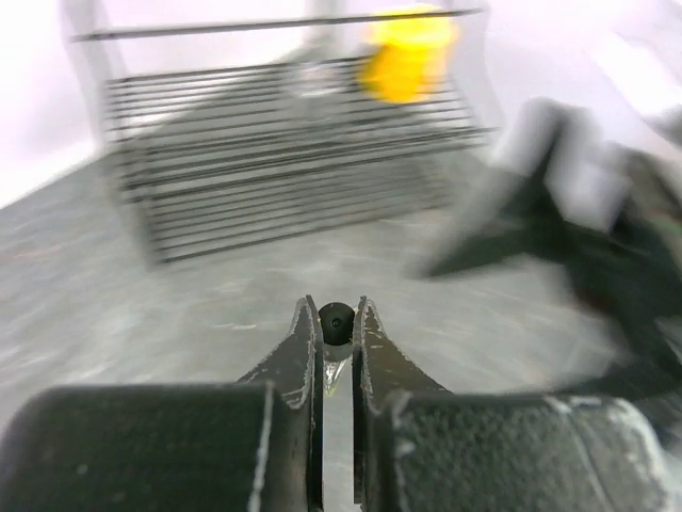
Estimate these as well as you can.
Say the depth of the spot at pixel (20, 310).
~481mm
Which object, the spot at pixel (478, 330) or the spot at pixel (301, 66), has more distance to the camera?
the spot at pixel (301, 66)
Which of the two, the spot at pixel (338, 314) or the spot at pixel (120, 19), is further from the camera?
the spot at pixel (120, 19)
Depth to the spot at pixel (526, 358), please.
~530mm
